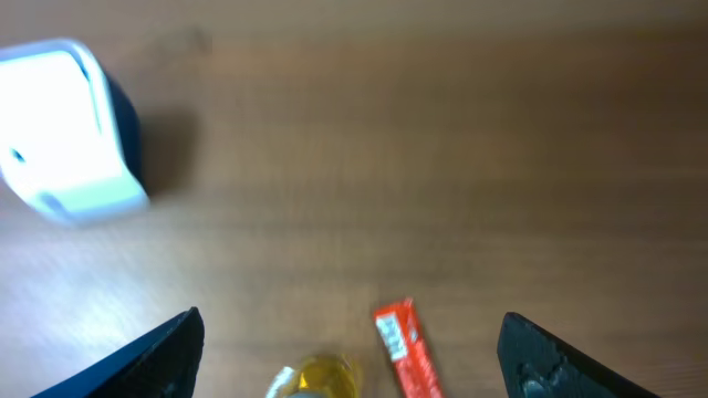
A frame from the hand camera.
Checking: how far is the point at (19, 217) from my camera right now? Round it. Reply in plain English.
Approximately 12 inches.
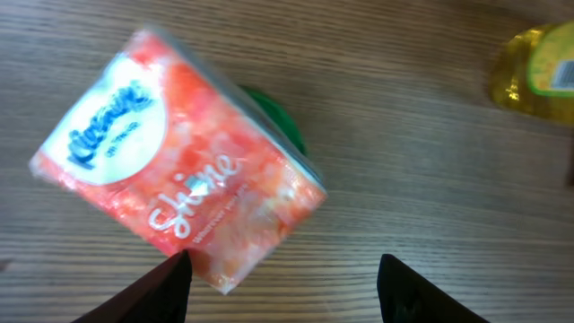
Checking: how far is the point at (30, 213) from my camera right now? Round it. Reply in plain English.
Approximately 7 inches.
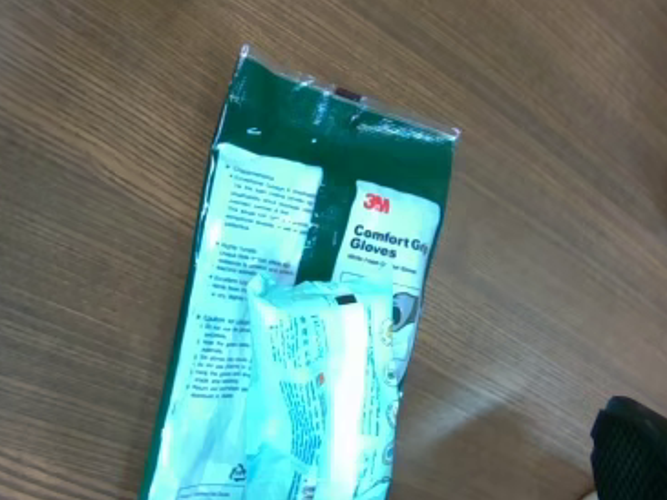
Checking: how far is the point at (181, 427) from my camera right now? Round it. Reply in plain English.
Approximately 10 inches.
